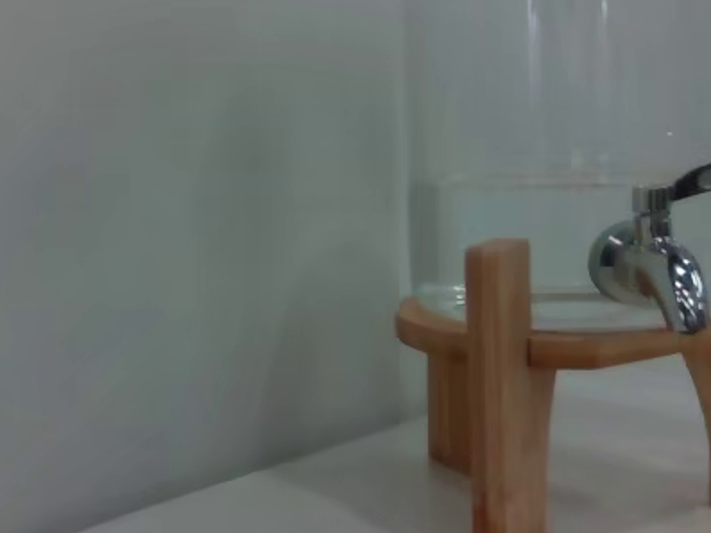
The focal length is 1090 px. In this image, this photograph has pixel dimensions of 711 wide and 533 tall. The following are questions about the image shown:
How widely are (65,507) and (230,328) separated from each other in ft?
0.410

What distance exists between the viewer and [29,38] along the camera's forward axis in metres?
0.471

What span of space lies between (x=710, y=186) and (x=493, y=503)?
0.469 feet

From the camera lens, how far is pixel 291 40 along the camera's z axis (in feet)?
1.898

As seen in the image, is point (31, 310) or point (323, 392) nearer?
point (31, 310)

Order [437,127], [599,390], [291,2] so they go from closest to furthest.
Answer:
[437,127] → [291,2] → [599,390]

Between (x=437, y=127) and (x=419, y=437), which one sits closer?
(x=437, y=127)

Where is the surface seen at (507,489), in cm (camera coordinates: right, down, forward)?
(5.8, 8.6, 42.7)

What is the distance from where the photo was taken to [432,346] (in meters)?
0.465

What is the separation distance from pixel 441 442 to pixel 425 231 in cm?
15.1

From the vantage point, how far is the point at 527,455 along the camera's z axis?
0.443 meters

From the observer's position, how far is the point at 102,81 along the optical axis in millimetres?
500

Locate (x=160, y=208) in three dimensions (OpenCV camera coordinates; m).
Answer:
(-0.096, -0.029, 0.532)

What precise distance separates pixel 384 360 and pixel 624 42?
27.3 cm

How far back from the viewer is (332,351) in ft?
2.066

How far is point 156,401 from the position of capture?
1.788ft

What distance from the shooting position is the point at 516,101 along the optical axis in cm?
46.1

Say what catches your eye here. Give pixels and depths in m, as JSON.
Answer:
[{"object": "faucet", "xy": [661, 235], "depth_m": 0.412}]
